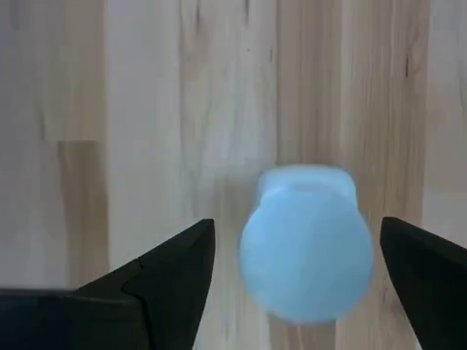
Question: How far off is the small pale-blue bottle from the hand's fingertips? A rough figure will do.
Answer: 2 cm

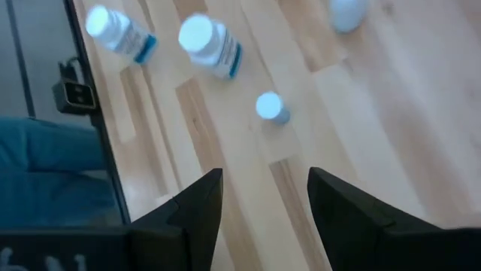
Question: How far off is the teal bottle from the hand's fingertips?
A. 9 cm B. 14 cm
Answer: B

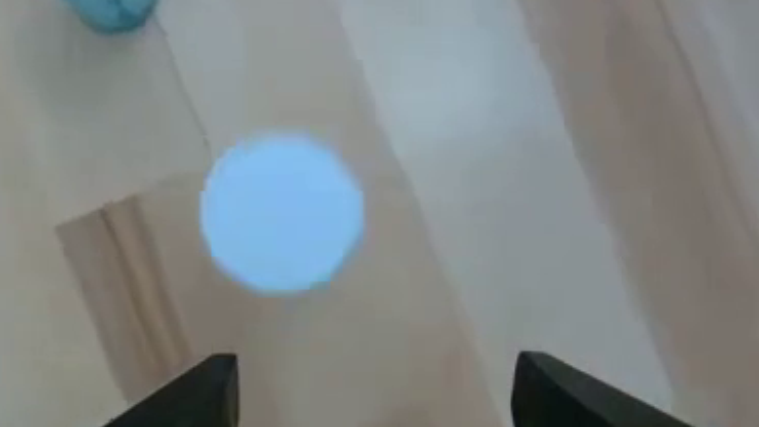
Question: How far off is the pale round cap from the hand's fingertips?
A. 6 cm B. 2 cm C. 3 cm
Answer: C

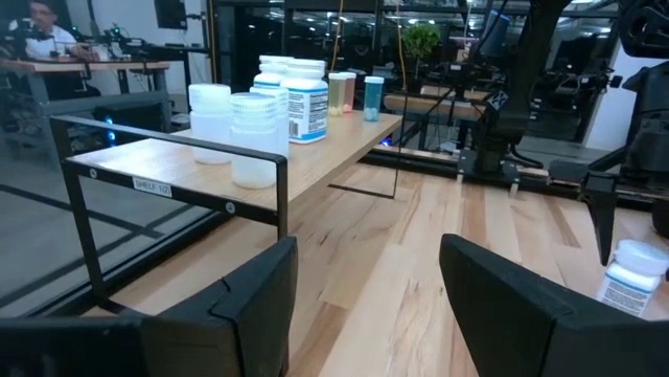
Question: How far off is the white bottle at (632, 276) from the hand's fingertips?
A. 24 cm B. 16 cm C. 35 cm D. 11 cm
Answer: C

